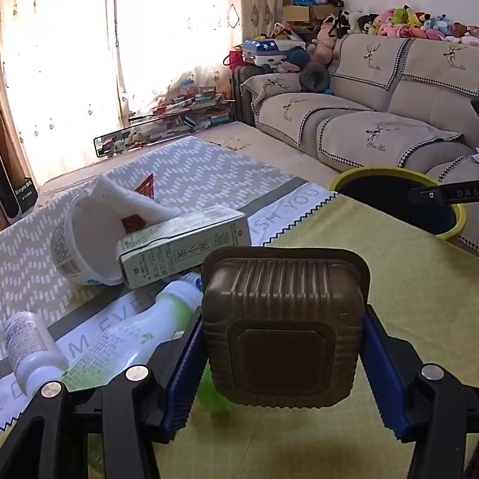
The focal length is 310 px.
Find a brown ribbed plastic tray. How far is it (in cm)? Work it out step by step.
Pixel: (283, 305)
Endpoints: (203, 326), (362, 329)
Span in pixels = √((362 - 203)² + (329 - 326)²) = 159 px
Physical span ≈ 5.6 cm
Distance from the camera = focal length · physical span / span in pixels = 310 · 5.6 / 159 = 10.9 cm
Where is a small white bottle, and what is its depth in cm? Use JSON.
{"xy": [30, 344], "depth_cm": 17.2}
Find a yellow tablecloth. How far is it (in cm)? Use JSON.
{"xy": [382, 270], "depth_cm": 29.0}
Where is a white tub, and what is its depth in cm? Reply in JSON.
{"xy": [80, 240], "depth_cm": 24.0}
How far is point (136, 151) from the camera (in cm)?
221.8
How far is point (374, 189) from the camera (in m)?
0.582
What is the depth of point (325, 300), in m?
0.099
